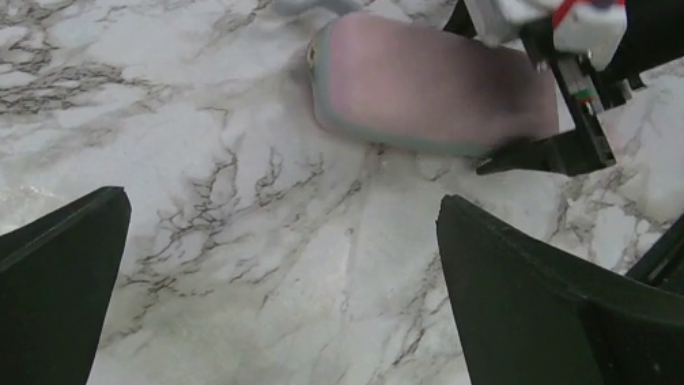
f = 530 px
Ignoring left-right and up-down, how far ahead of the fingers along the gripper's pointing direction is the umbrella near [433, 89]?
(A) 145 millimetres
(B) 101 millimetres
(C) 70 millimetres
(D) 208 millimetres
(A)
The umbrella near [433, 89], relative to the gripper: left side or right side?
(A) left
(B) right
(B)
